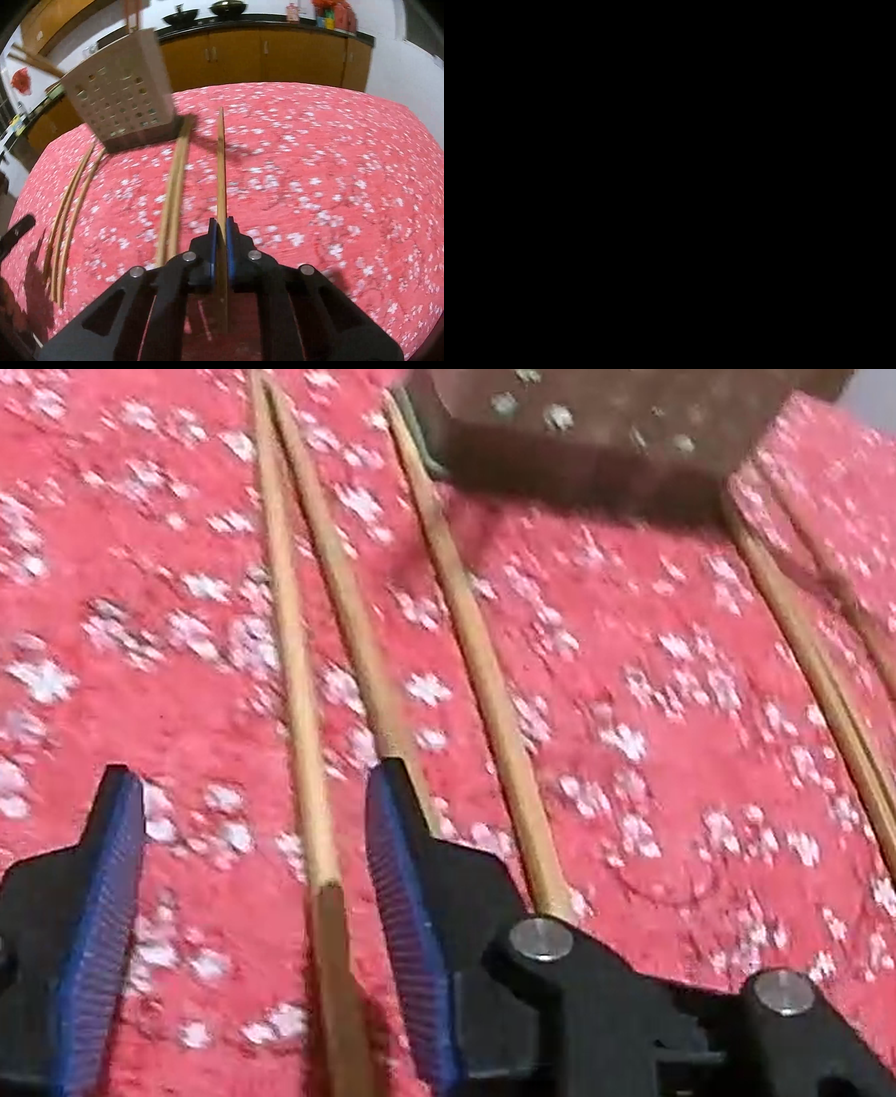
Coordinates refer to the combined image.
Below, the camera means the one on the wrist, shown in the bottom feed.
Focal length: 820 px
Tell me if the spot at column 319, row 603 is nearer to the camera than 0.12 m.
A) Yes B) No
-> B
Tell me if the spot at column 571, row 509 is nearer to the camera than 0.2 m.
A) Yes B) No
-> B
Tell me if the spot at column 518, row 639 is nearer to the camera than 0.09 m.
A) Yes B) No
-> B
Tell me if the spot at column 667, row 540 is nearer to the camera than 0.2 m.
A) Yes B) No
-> B
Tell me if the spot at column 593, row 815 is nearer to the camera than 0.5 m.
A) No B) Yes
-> B
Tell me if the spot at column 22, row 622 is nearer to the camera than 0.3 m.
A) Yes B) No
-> A
